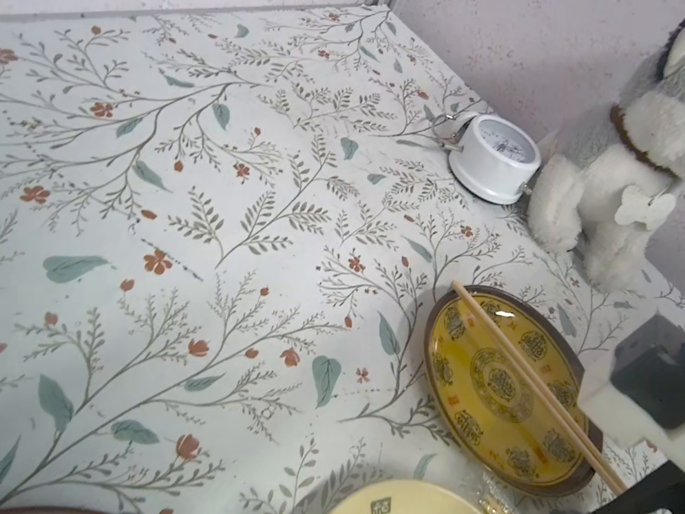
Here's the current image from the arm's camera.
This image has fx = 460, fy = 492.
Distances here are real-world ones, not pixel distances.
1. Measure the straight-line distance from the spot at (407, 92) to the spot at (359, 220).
Approximately 8.9 inches.
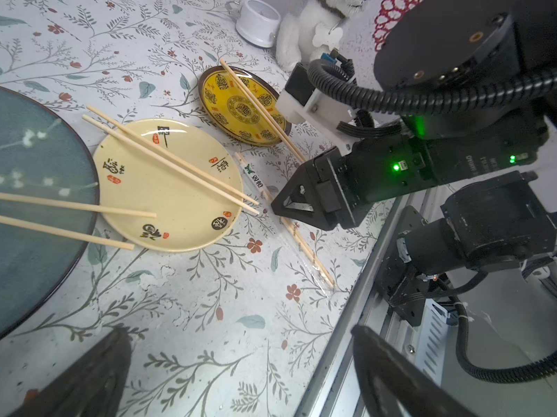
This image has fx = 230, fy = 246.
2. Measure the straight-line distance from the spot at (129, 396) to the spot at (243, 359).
Approximately 3.4 inches.
